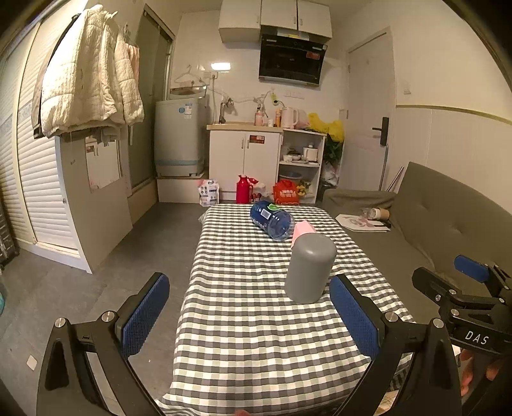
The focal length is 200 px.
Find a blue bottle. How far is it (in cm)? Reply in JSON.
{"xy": [278, 223], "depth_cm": 45.7}
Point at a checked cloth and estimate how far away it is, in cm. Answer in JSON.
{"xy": [256, 351], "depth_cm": 21.5}
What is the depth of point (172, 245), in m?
1.299
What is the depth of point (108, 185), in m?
1.086
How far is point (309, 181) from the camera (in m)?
2.240
